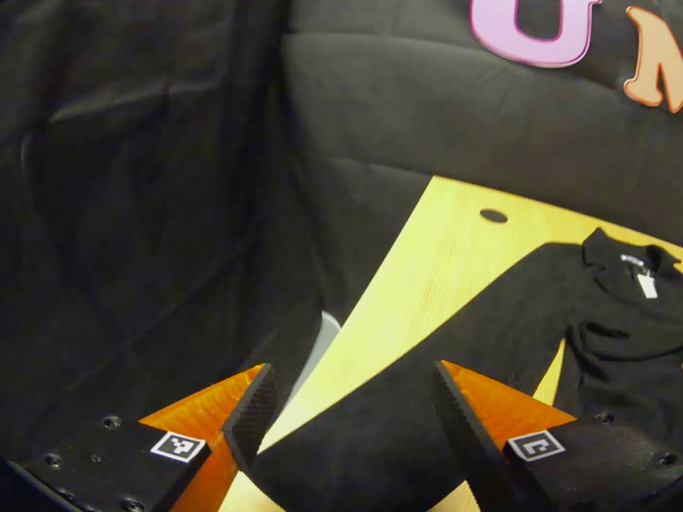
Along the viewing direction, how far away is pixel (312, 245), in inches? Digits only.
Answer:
36.2
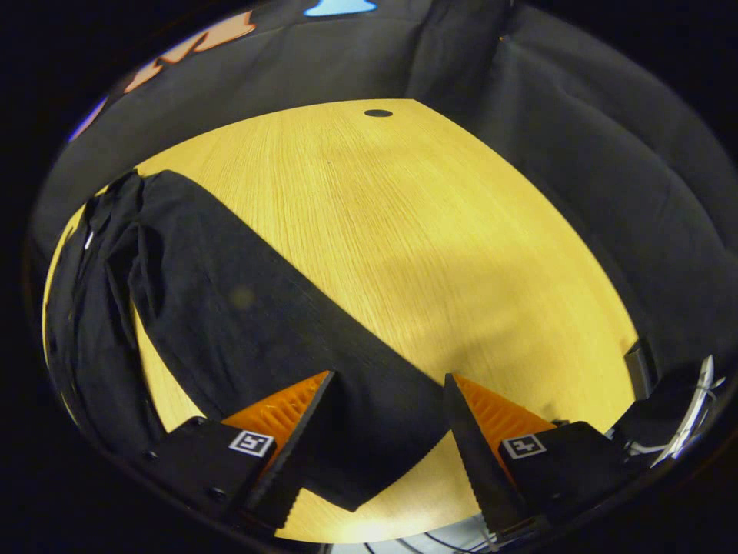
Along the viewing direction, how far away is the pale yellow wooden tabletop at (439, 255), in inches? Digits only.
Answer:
8.1
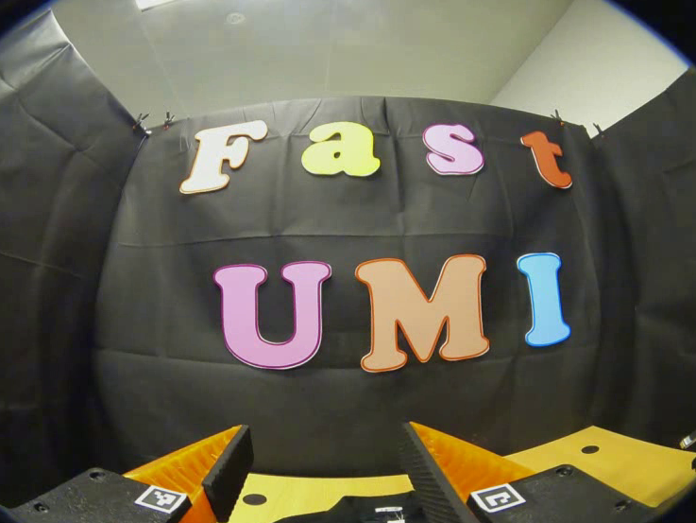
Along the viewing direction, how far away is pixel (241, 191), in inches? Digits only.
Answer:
32.6
